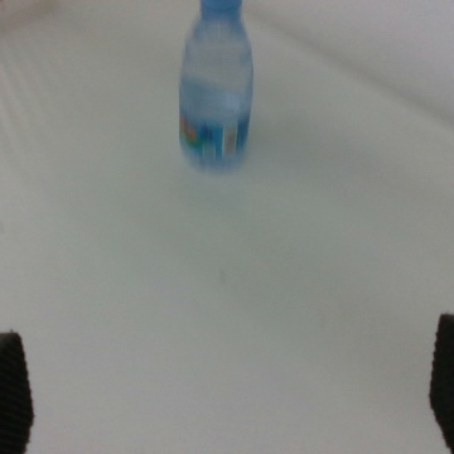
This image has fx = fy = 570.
Operator: In the wrist-mounted camera's picture, how far above or below the tool's aim does the bottle located at [217, 57] appear (centimetres)? A rough figure will do.
Robot: up: 4 cm
Operator: how far is the bottle located at [217, 57] in front of gripper along the direction its pointing
(Unit: centimetres) A rough figure will do.
Robot: ~37 cm
